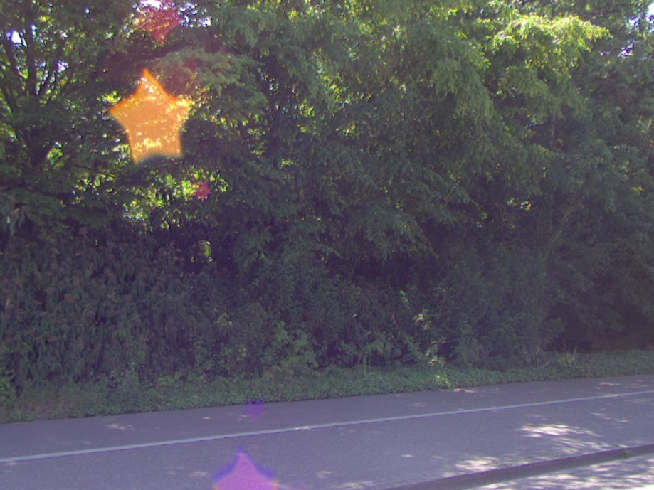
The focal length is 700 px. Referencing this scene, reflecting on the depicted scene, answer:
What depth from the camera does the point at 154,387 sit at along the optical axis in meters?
9.80

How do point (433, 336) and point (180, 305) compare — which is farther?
point (433, 336)

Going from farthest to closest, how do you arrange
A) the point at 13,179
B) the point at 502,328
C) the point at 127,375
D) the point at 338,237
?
the point at 502,328 → the point at 338,237 → the point at 13,179 → the point at 127,375

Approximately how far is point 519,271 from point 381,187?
397 centimetres

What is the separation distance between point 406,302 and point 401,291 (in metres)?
0.61

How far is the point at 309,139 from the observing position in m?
12.5

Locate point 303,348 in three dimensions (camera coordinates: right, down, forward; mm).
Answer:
(-396, 1612, 11350)

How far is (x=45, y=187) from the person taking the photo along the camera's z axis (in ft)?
36.1

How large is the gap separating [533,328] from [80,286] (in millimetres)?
10299

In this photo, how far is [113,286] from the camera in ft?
37.8

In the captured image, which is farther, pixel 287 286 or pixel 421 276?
pixel 421 276

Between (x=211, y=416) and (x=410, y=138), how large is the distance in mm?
6979

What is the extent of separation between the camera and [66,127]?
35.7 ft

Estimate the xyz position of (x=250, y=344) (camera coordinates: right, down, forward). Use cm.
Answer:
(-130, 160, 1160)

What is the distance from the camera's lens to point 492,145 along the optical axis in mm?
13414

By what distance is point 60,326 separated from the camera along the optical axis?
401 inches

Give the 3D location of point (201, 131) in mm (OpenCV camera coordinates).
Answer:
(-2049, -1777, 11347)

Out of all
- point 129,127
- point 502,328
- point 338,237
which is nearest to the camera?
point 129,127

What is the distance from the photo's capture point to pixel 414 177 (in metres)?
13.2

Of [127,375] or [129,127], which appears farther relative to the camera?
[129,127]

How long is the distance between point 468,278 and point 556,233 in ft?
15.4

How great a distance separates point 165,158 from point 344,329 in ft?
16.0

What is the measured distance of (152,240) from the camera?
1443 centimetres
